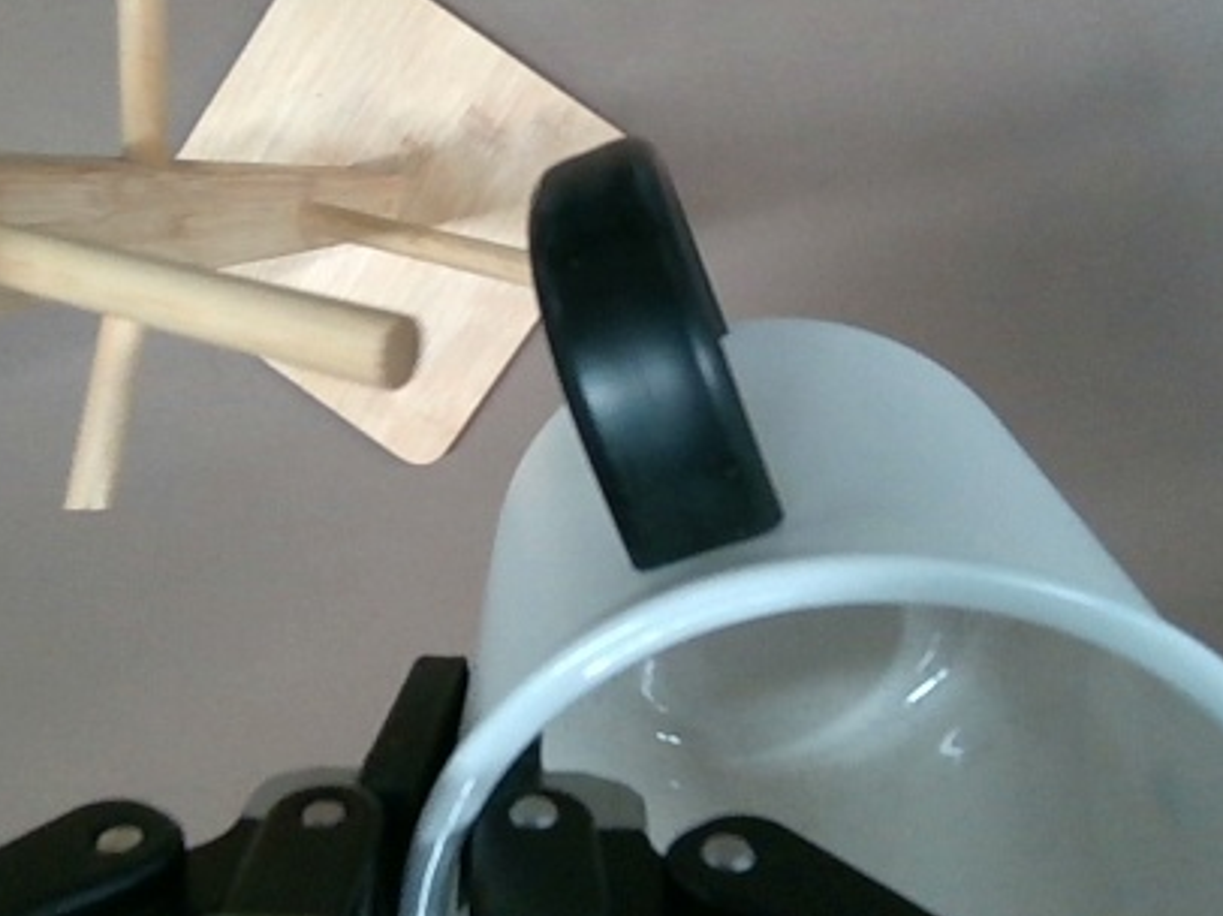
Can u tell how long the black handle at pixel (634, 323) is 1.7 in
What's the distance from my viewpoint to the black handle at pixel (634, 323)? 4.5 in
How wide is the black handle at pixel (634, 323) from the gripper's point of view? 0.7 in
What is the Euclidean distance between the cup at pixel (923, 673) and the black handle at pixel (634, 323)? 4.7 in
